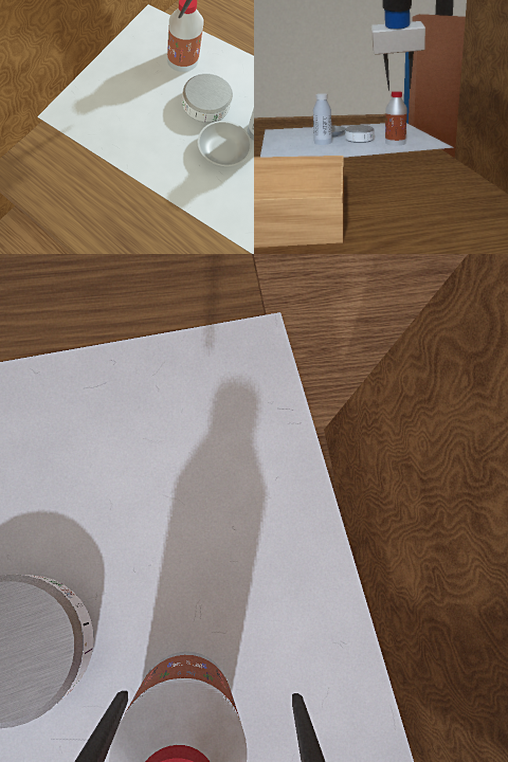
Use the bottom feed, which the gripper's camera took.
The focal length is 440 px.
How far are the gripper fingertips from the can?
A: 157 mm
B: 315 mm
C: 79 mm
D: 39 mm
A

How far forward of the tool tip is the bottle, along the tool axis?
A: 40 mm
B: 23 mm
B

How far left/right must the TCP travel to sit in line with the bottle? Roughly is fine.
Left: 14 mm

